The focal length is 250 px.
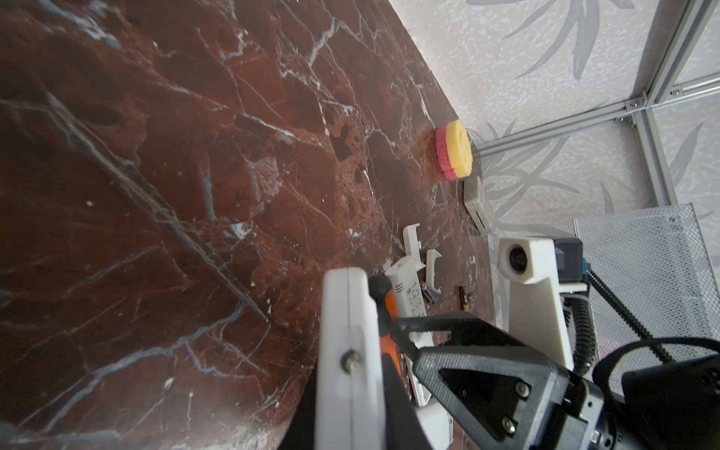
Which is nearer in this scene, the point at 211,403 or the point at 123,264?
the point at 123,264

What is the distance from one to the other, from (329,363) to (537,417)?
15.6 centimetres

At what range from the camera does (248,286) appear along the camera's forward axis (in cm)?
15.7

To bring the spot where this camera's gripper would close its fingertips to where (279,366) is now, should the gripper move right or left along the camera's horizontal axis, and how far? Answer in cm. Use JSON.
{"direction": "left", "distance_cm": 5.2}

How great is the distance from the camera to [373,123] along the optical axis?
0.986 ft

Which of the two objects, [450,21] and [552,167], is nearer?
[450,21]

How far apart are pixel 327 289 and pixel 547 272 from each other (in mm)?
173

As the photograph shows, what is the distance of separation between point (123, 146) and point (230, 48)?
3.63 inches

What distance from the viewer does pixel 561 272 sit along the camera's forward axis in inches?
7.08

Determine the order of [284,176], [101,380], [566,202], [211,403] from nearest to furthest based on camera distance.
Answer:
[101,380], [211,403], [284,176], [566,202]

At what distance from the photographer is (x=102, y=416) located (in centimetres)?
10.3

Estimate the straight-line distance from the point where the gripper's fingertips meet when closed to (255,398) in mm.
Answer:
98

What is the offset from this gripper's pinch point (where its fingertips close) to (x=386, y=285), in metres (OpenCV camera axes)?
(0.026, 0.002, 0.135)

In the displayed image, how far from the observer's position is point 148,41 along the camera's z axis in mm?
131

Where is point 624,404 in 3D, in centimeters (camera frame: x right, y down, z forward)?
(19.3, 12.2, 18.3)

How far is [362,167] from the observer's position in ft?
0.886

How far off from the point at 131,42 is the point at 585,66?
77.1 cm

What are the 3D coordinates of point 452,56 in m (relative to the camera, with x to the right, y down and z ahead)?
(0.193, -0.323, 0.519)

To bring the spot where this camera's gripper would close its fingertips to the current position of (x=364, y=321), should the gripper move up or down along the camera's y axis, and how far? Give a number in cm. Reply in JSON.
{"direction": "up", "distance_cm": 2.6}

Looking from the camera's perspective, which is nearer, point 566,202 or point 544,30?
point 544,30

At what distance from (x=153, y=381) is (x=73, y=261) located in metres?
0.059

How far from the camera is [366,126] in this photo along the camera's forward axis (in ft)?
0.946

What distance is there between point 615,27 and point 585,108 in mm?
243

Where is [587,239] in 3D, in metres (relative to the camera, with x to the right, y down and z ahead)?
(0.531, 0.034, 0.585)

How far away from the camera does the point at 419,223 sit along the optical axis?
371 mm

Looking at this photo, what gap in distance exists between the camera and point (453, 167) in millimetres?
466

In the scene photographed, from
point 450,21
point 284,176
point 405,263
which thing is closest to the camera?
point 284,176
